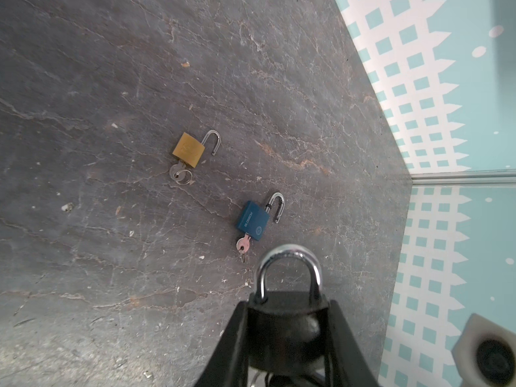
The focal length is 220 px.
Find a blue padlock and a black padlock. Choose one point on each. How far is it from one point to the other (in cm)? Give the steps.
Blue padlock: at (254, 217), depth ≈ 27.1 cm
Black padlock: at (287, 315), depth ≈ 7.9 cm
Offset across the image ≈ 3.8 cm
Depth offset = 27.1 − 7.9 = 19.2 cm
Total distance = √(offset across the image² + depth offset²) = √(3.8² + 19.2²) = 19.6 cm
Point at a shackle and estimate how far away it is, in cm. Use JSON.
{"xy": [294, 251], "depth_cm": 8.5}
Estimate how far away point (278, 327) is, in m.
0.08
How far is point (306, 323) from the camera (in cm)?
7.9
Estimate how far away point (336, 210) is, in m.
0.43
